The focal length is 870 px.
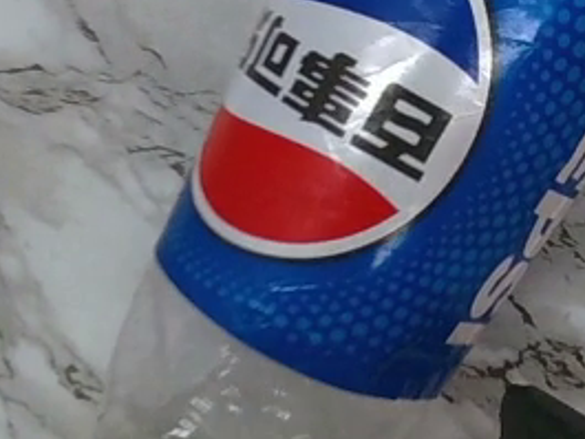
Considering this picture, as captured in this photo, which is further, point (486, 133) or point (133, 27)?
point (133, 27)

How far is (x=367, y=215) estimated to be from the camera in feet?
0.396

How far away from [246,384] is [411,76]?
5.0 centimetres

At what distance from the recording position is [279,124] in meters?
0.125

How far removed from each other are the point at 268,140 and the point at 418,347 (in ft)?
0.124

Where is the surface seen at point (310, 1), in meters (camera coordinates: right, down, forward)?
(0.002, -0.031, 0.126)

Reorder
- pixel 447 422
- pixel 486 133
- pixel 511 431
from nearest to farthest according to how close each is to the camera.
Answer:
1. pixel 486 133
2. pixel 511 431
3. pixel 447 422

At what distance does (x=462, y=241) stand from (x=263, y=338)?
3.2cm

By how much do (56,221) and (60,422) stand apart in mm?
48

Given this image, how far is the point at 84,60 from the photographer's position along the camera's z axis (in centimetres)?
19.3

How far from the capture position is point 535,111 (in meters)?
0.118

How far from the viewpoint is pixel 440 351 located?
13.1 centimetres

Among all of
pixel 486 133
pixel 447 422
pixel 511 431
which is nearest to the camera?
pixel 486 133

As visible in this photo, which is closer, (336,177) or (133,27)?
(336,177)

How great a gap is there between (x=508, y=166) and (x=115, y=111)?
0.101 m

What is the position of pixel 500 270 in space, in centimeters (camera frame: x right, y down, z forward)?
(3.1, 0.8, 12.9)

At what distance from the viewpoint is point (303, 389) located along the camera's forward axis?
0.127 m

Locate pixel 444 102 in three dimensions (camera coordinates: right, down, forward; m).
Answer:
(0.020, -0.015, 0.118)

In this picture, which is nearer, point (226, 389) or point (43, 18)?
point (226, 389)

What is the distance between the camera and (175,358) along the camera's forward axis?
0.429 feet

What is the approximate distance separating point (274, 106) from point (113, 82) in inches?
3.01

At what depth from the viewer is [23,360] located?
0.205 meters

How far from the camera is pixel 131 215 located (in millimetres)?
194
